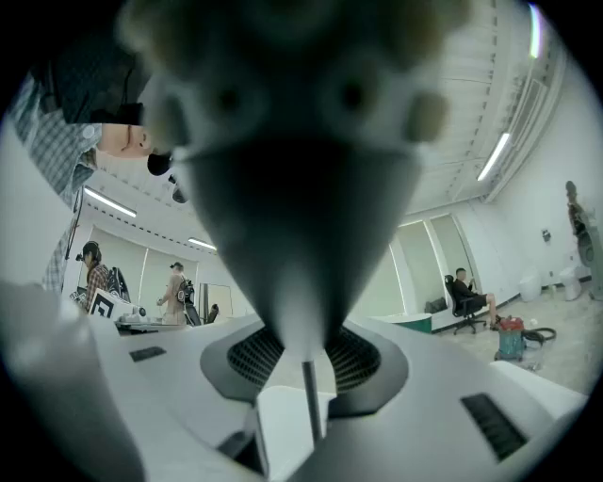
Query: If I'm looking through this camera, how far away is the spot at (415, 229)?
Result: In camera coordinates, the spot at (415, 229) has a depth of 3.07 m.
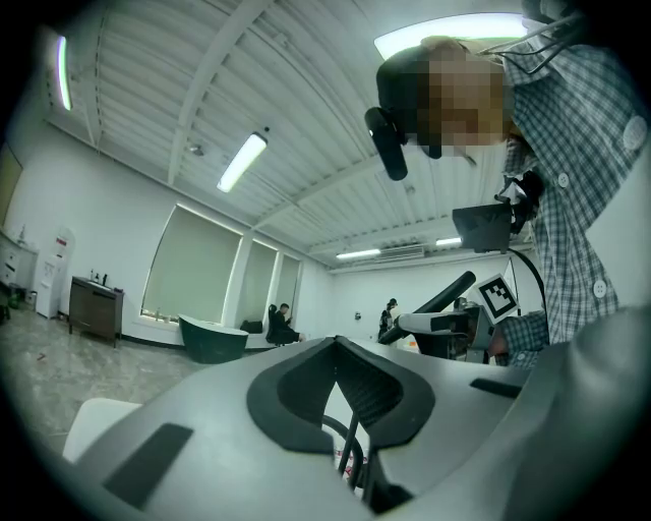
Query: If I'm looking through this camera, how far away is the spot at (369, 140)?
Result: In camera coordinates, the spot at (369, 140) has a depth of 1.57 m.
